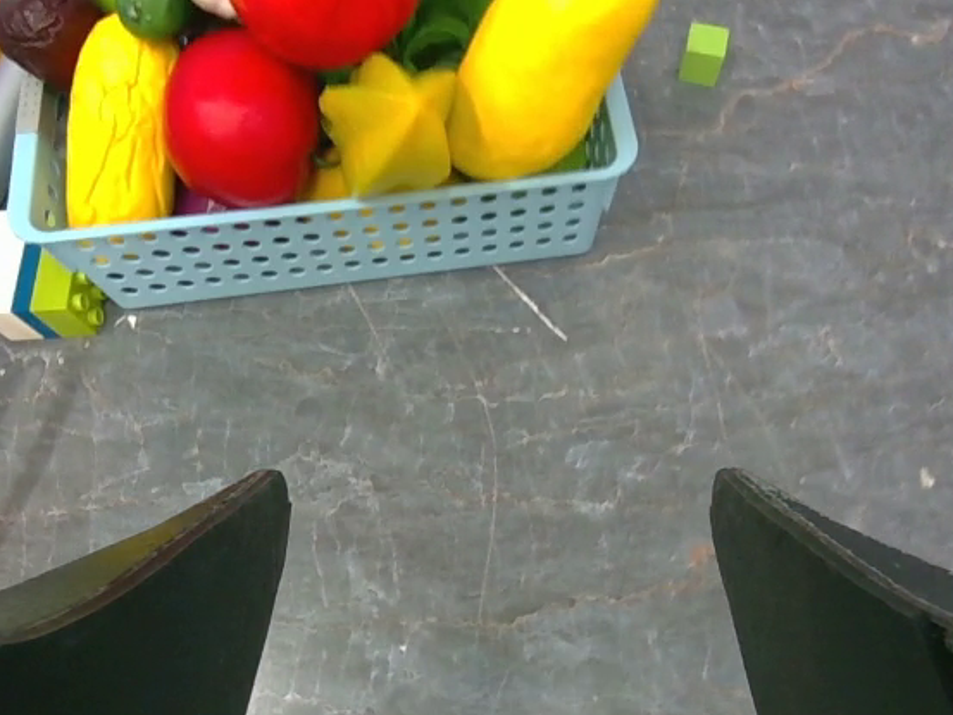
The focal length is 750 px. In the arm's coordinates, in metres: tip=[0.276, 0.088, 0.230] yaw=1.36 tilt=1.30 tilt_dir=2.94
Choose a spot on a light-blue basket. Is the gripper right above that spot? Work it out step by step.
Light-blue basket: at (157, 262)
Spot straight below the gripper: (505, 621)
Error right in the image: about -0.174 m
Error up in the image: about 0.165 m
Image right, in the arm's axes = (cos(yaw), sin(yaw)) = (cos(1.36), sin(1.36)) = (0.209, 0.978)
Image up, in the arm's axes = (-sin(yaw), cos(yaw)) = (-0.978, 0.209)
Move = error right * image right + error up * image up = -0.174 * (0.209, 0.978) + 0.165 * (-0.978, 0.209) = (-0.198, -0.136) m
Target = tip + move = (0.276, 0.088) + (-0.198, -0.136) = (0.078, -0.048) m
Length of the move = sqrt((-0.198)^2 + (-0.136)^2) = 0.240 m
Lined up (within 0.02 m)? 0.240 >= 0.02, so no
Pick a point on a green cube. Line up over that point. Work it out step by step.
Green cube: at (705, 52)
Spot straight below the gripper: (505, 621)
Error right in the image: about 0.122 m
Error up in the image: about 0.335 m
Image right, in the arm's axes = (cos(yaw), sin(yaw)) = (cos(1.36), sin(1.36)) = (0.209, 0.978)
Image up, in the arm's axes = (-sin(yaw), cos(yaw)) = (-0.978, 0.209)
Move = error right * image right + error up * image up = 0.122 * (0.209, 0.978) + 0.335 * (-0.978, 0.209) = (-0.302, 0.189) m
Target = tip + move = (0.276, 0.088) + (-0.302, 0.189) = (-0.026, 0.277) m
Length of the move = sqrt((-0.302)^2 + 0.189^2) = 0.356 m
Lined up before moving (within 0.02 m)? 0.356 >= 0.02, so no
